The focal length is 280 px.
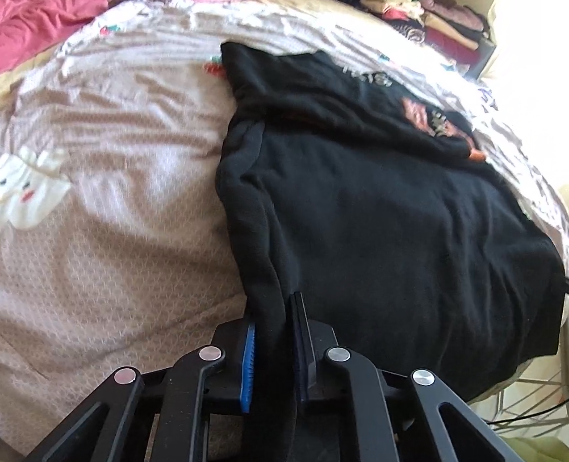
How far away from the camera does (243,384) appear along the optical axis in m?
0.07

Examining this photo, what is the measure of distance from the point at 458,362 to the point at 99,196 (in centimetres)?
26.3

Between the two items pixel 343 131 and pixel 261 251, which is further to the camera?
pixel 343 131

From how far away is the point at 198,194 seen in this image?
0.16 meters

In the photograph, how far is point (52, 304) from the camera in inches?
3.87

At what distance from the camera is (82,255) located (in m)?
0.11

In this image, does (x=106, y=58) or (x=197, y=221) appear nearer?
(x=197, y=221)

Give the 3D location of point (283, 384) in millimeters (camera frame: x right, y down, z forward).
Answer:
(0, 60, 95)

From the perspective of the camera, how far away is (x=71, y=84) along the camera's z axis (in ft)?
0.70

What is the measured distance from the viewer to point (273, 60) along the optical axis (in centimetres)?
27.3

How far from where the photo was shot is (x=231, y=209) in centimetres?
13.7

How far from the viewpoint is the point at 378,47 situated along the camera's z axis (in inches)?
22.17

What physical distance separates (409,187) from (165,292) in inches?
8.20

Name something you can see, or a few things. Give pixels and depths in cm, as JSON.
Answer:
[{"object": "bed", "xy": [94, 228], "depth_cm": 12.1}]

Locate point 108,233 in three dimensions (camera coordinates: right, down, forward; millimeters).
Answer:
(-92, 1, 123)

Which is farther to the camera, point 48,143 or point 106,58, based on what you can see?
point 106,58

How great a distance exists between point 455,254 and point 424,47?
1873 mm

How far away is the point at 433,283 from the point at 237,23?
1.634ft
